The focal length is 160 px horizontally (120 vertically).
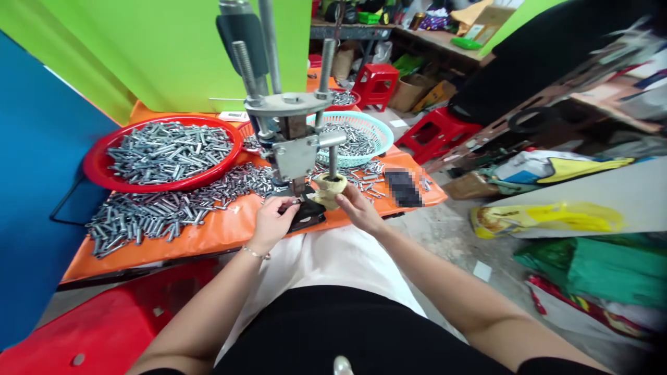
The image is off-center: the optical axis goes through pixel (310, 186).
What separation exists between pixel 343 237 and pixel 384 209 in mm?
149

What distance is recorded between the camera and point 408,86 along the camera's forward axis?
1681 millimetres

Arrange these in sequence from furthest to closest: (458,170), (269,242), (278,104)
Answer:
1. (458,170)
2. (269,242)
3. (278,104)

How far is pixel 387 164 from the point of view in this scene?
530mm

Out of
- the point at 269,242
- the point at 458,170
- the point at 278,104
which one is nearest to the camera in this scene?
the point at 278,104

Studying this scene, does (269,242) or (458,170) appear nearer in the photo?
(269,242)

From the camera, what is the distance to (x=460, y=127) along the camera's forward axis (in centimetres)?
108.7

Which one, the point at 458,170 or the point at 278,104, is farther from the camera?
the point at 458,170

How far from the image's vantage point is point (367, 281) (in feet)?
1.13

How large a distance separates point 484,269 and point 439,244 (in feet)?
1.10

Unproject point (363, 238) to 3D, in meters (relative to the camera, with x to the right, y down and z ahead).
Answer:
(0.133, 0.173, 0.405)

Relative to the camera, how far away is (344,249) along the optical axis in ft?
1.29

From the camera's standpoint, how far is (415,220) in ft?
3.69

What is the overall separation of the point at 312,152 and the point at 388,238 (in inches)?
9.47

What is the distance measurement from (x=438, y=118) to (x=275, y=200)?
1.49 m

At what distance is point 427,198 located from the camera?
0.47 metres

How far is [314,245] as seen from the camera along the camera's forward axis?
0.42 m

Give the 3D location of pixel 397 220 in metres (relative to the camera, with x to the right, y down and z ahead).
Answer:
(0.603, 0.314, 1.111)

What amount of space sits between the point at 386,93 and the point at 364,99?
223 mm

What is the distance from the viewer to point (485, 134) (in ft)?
1.15

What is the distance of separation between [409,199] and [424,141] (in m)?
1.55

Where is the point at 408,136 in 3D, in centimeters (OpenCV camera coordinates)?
(83.5, -56.6, 137.7)
